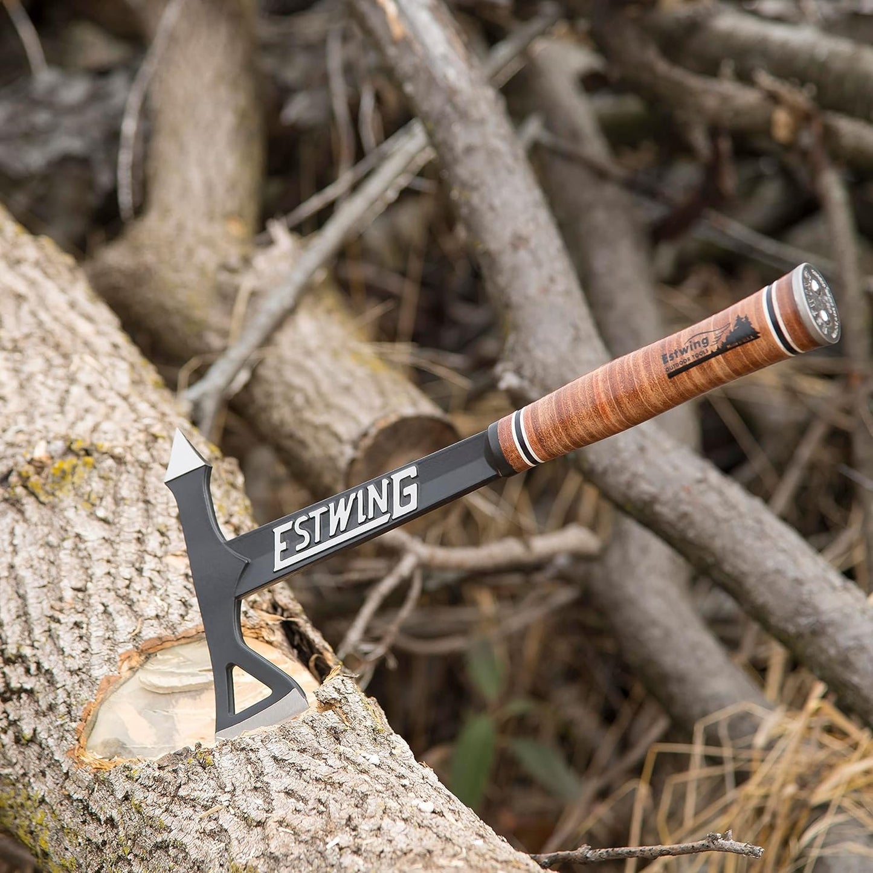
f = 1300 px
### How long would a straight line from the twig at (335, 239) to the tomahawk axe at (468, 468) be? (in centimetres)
About 48.6 cm.

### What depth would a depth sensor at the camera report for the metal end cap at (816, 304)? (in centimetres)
About 65.2 cm.

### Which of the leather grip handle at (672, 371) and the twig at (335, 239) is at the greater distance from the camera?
The twig.

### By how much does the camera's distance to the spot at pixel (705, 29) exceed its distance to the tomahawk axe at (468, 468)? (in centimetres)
About 46.2 cm.

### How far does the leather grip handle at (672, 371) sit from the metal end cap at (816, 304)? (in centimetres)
About 7.9 cm.

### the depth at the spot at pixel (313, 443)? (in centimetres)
About 108.9 cm.

